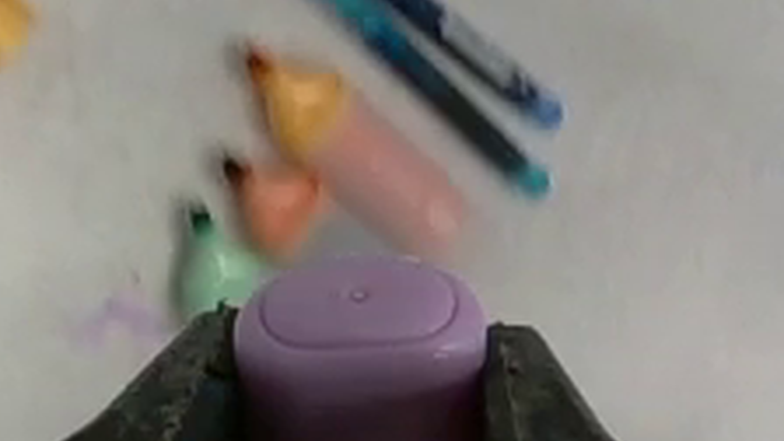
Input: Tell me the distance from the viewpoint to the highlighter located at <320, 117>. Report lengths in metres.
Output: 0.344 metres
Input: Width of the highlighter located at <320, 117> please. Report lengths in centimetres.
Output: 2.3 centimetres
